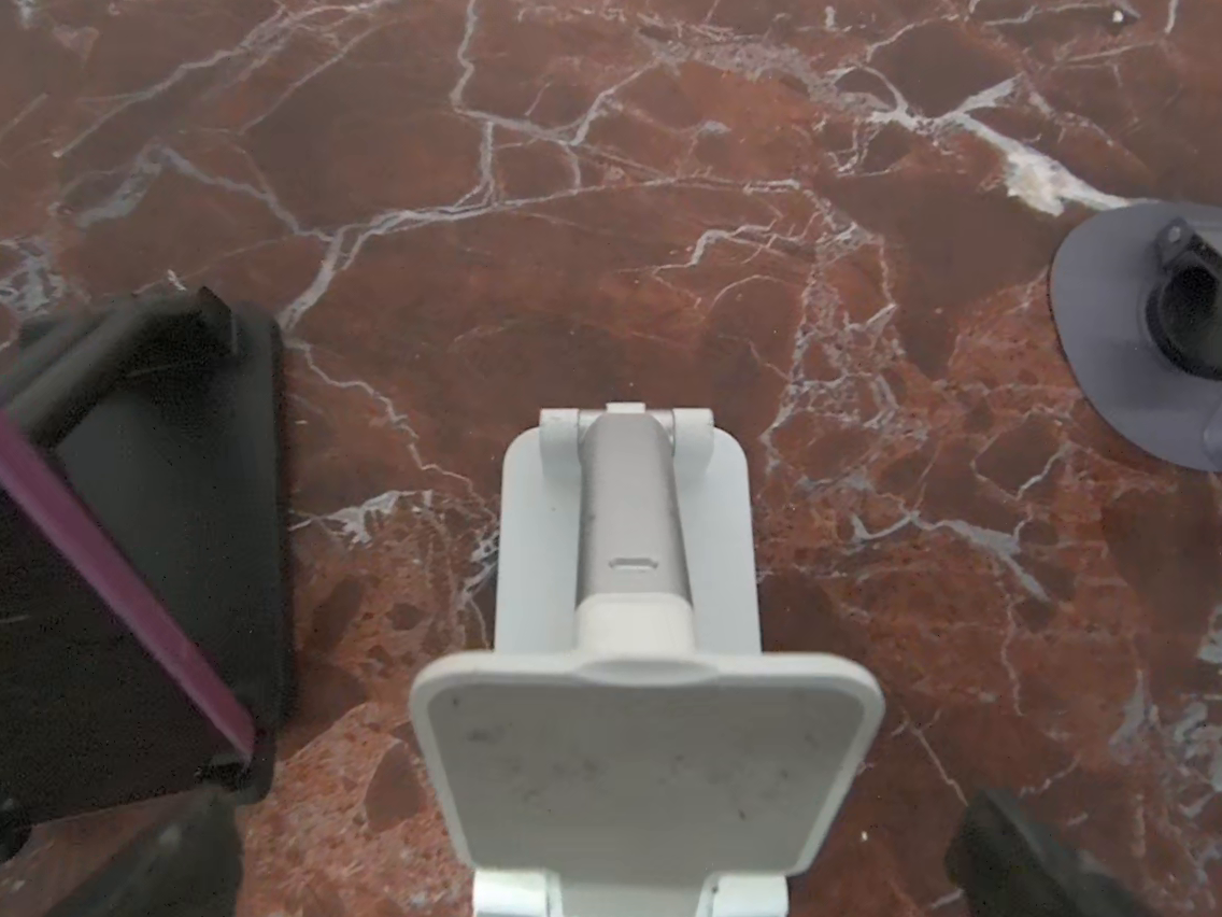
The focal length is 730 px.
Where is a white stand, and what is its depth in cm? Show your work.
Pixel: (640, 761)
Opposite edges: (411, 705), (879, 716)
Size in the image = √((879 - 411)² + (716 - 705)²) = 468 px
True size ≈ 6.4 cm
Distance from the camera = focal length × true size / size in the image = 730 × 6.4 / 468 = 10.0 cm
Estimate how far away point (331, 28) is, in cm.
26.9
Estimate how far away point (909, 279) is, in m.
0.23
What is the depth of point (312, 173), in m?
0.24
